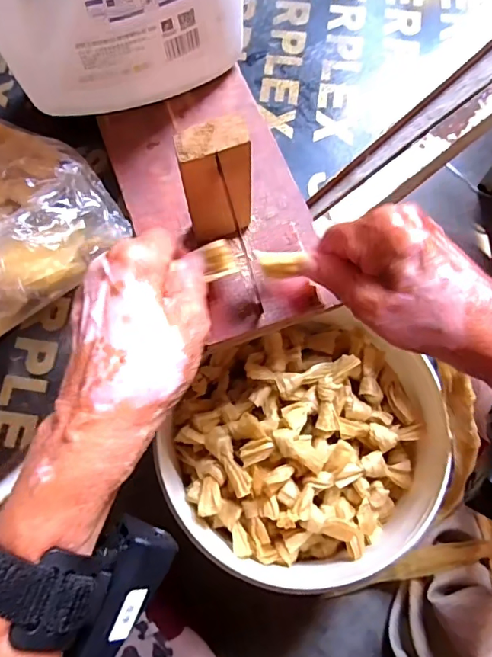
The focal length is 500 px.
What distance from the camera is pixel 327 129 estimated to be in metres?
0.389

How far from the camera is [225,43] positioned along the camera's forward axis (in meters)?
0.360

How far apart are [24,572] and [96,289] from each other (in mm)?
123

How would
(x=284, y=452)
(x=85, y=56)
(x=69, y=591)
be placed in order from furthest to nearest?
1. (x=284, y=452)
2. (x=85, y=56)
3. (x=69, y=591)

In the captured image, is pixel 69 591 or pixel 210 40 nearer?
pixel 69 591

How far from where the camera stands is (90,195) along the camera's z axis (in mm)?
328

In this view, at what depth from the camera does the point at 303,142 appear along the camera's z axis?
1.262ft

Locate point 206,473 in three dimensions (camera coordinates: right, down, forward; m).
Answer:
(-0.036, 0.134, 0.466)

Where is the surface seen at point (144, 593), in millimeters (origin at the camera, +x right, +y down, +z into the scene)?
(-50, 130, 248)

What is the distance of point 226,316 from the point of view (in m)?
0.322

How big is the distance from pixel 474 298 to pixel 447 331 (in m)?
0.020

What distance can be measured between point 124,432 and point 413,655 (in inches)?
21.06

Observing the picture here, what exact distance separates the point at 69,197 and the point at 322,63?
0.235 meters

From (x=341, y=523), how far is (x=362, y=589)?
24.1 cm

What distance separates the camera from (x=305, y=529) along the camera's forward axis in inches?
18.33

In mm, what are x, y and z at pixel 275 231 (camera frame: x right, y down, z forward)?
(20, -65, 336)

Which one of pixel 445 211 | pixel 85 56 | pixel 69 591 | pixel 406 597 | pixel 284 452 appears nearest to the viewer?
pixel 69 591

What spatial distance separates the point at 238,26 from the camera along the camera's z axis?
0.361 m

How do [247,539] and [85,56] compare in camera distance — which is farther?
[247,539]

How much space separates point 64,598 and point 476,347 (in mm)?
204

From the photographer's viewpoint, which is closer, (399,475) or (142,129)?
(142,129)

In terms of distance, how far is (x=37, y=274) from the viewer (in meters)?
0.308

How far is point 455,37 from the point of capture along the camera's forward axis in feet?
1.353
